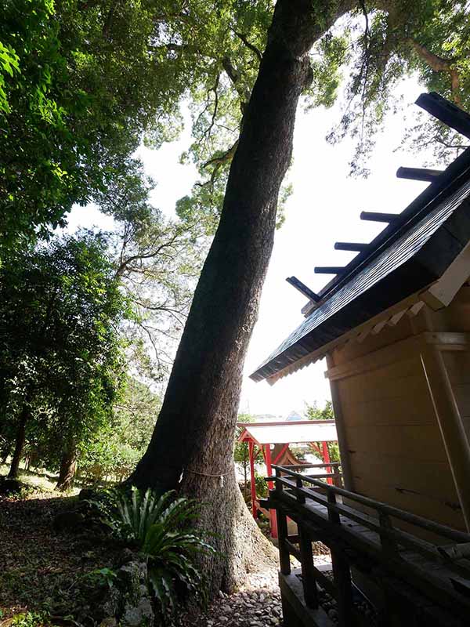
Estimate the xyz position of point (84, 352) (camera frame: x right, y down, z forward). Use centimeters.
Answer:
(-293, 75, 570)

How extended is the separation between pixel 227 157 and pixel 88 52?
4269mm

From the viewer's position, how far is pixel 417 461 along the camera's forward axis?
2549 millimetres

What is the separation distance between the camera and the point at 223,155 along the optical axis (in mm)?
9570

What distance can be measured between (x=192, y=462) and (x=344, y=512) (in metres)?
1.99

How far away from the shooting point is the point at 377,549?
184cm

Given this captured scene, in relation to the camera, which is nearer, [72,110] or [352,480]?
[352,480]

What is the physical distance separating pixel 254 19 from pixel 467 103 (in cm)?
564

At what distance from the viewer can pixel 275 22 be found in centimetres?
586

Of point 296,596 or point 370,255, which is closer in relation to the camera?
point 296,596

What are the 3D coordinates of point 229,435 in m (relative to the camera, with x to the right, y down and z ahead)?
(-0.07, 1.64, 3.95)

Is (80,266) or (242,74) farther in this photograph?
(242,74)

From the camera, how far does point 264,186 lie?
485cm

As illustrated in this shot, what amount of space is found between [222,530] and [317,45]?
1216cm

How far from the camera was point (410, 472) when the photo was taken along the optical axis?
2615mm

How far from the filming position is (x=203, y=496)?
357cm

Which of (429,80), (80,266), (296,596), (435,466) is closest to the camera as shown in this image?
(435,466)

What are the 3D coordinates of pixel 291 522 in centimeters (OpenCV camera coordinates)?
(163, 599, 841)

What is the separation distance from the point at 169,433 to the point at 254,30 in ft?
36.2

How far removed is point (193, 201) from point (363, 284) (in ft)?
30.6

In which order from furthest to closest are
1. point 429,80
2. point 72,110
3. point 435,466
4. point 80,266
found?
point 429,80, point 80,266, point 72,110, point 435,466

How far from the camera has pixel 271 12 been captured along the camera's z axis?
8.05m

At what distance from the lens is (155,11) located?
26.6ft
